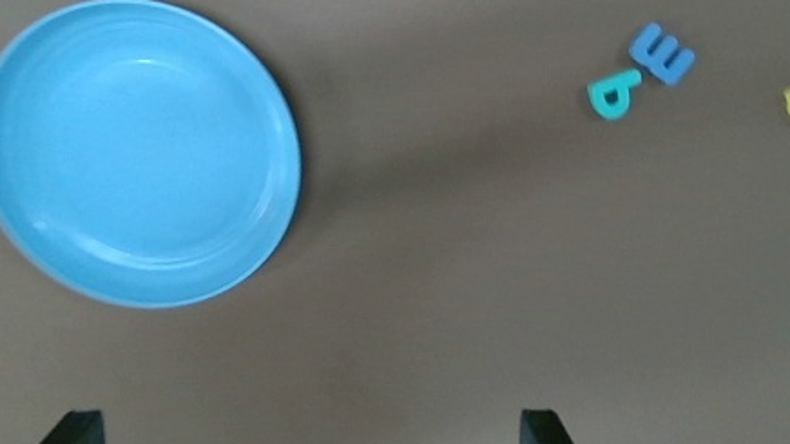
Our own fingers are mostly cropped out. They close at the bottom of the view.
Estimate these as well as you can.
- the blue plate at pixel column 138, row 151 lateral displacement relative to the gripper: left: 130 millimeters
- forward reach from the fingertips to the blue plate: 284 millimeters
- Gripper-view vertical move to the blue plate: up
